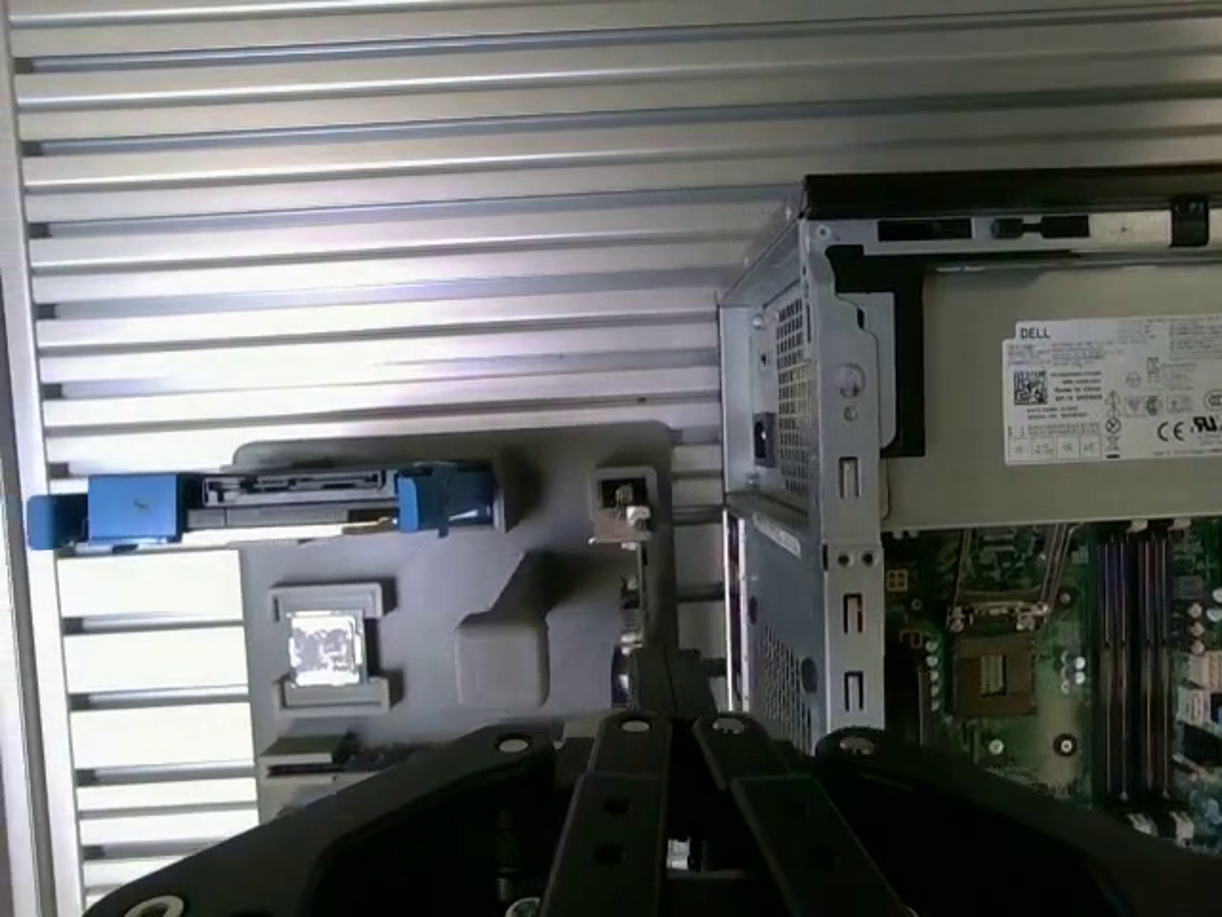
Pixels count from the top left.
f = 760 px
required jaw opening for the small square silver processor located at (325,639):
36 mm
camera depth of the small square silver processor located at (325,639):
363 mm
